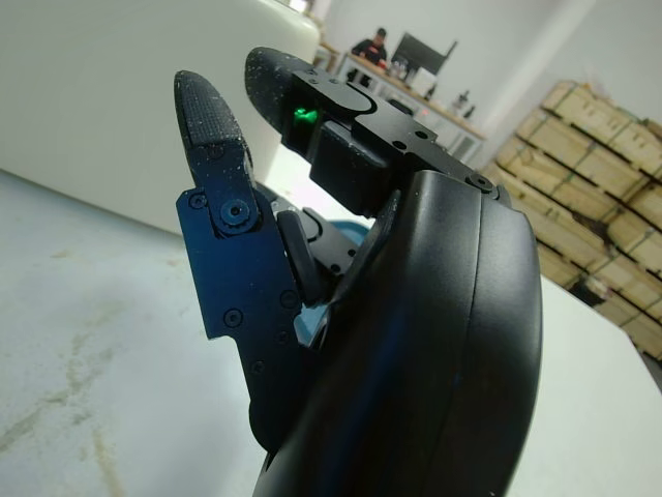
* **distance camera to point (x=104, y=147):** 7.5 inches.
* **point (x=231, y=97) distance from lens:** 7.0 inches.
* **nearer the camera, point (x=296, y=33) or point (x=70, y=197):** Point (x=296, y=33).
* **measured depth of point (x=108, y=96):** 6.9 inches.
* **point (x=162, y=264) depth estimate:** 8.3 inches.
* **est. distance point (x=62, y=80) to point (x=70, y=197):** 3.2 inches.
